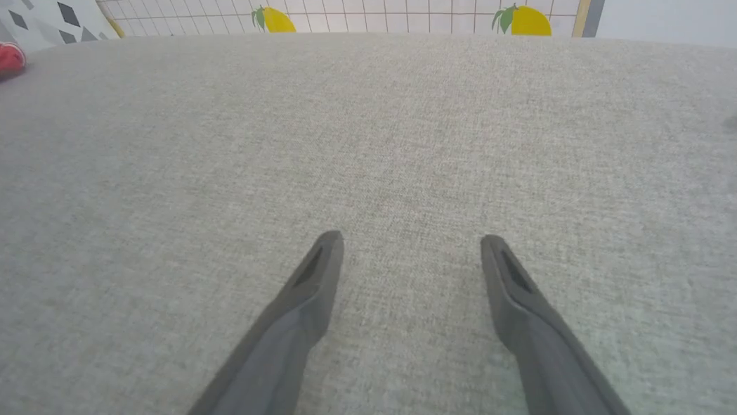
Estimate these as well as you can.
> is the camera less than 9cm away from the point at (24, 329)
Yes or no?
no
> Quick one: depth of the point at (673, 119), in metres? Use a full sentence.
The estimated depth of the point at (673, 119) from the camera is 0.15m.
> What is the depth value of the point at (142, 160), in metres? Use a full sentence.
Seen from the camera, the point at (142, 160) lies at a depth of 0.18m.
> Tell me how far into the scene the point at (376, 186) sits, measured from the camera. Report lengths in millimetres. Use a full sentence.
From the lens, the point at (376, 186) is about 140mm away.
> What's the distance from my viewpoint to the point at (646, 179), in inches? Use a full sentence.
The point at (646, 179) has a depth from the camera of 5in.
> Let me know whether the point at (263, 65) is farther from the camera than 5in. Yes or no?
yes
